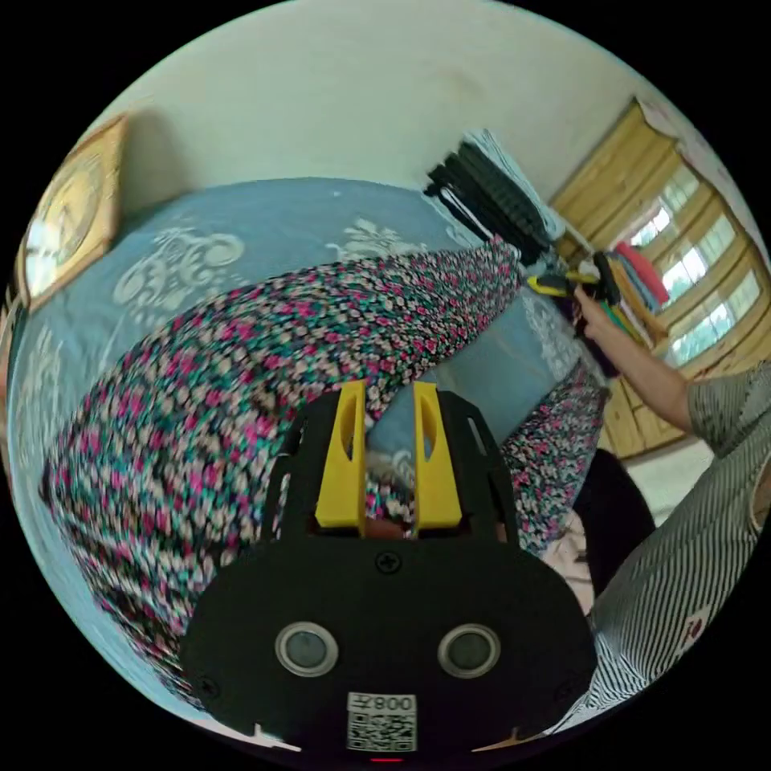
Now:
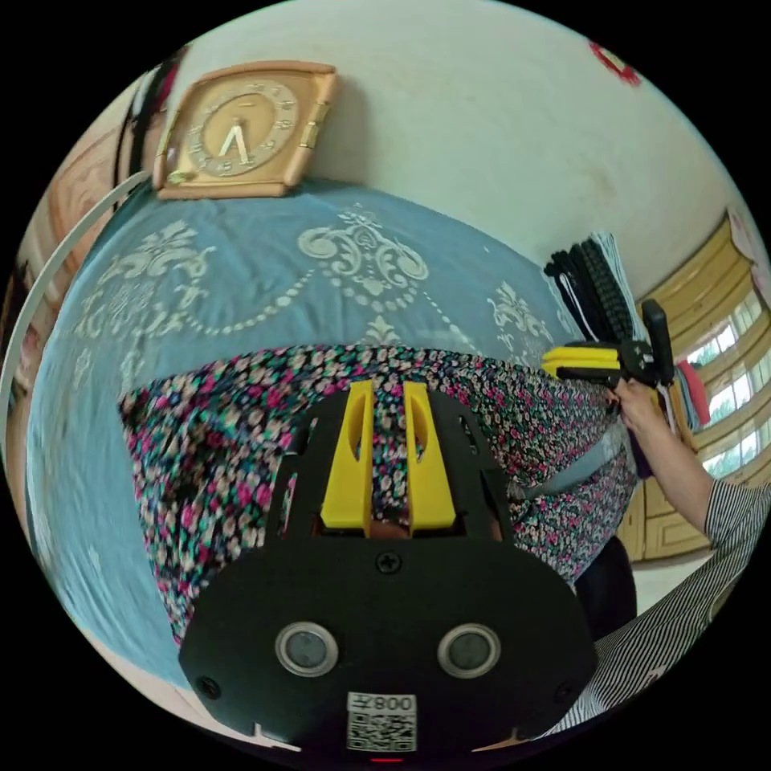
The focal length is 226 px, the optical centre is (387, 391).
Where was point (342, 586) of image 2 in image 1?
on the gripper
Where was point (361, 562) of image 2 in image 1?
on the gripper
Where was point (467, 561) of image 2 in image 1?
on the gripper
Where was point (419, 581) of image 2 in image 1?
on the gripper
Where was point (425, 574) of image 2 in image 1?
on the gripper
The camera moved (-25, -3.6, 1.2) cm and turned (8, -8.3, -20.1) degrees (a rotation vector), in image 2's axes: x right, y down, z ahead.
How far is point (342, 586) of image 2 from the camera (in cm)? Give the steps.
In image 1: it moves with the camera, so can't triangulate
Depth ≈ 4.1 cm
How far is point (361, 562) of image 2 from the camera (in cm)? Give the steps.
In image 1: it moves with the camera, so can't triangulate
Depth ≈ 4.7 cm
